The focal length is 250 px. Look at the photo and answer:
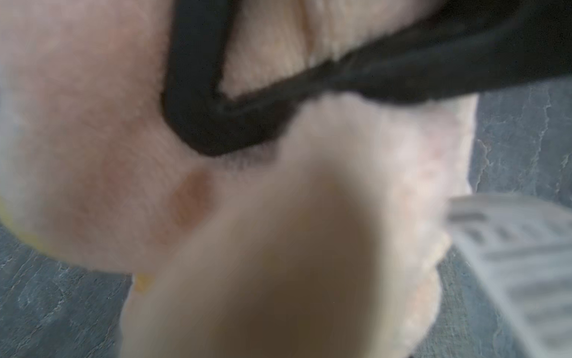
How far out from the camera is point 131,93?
0.165 ft

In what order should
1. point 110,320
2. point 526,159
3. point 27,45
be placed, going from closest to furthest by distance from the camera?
1. point 27,45
2. point 110,320
3. point 526,159

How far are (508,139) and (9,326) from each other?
1.535 ft

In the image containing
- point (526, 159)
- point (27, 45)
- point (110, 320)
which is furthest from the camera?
point (526, 159)

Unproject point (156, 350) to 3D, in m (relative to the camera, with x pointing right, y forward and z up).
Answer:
(-0.038, 0.070, -0.047)

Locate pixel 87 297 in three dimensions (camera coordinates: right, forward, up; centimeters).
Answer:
(-15.8, 18.7, -8.8)

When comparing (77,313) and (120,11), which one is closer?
(120,11)

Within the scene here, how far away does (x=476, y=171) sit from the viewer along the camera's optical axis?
0.820ft

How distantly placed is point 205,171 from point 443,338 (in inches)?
7.14

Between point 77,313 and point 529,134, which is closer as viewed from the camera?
point 77,313

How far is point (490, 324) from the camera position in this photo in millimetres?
199

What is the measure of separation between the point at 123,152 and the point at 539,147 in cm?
35.8

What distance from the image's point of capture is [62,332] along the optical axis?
177 mm

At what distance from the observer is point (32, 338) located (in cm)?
17.5

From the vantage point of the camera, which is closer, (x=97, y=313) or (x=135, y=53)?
(x=135, y=53)

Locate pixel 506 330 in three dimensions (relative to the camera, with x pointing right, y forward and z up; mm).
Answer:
(168, 197, -108)

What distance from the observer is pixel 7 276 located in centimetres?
18.9

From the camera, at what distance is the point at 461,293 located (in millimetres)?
173

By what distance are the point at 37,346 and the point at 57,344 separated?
0.015m

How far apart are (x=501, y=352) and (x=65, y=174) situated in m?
0.279

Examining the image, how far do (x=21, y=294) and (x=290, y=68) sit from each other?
272 mm

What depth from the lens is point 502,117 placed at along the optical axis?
276mm

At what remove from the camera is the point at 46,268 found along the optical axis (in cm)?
19.3
